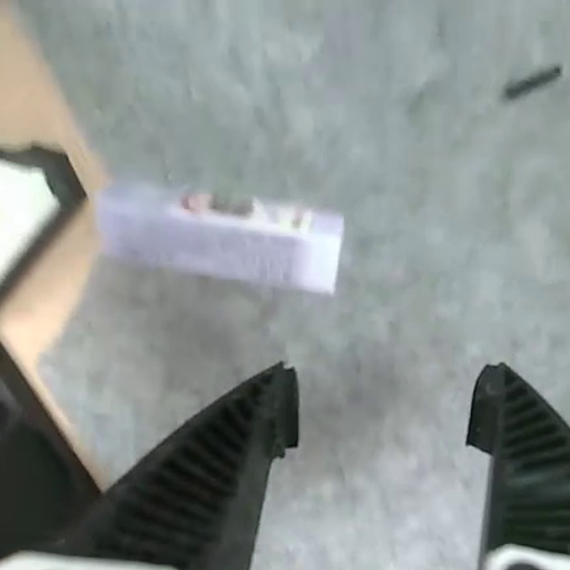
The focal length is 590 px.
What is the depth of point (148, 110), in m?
0.14
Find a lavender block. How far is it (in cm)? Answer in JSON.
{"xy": [221, 235], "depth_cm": 15.5}
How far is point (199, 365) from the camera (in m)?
0.18
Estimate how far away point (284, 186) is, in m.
0.15
